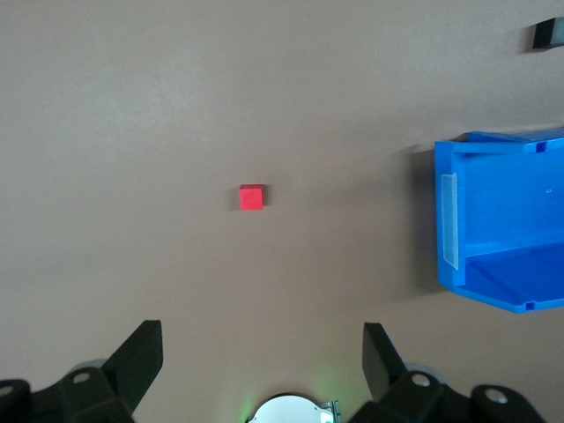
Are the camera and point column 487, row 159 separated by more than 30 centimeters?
yes
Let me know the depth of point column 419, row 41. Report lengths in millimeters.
504
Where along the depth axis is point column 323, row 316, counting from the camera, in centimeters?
63
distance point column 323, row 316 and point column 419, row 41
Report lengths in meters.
0.48
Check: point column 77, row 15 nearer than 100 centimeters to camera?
yes
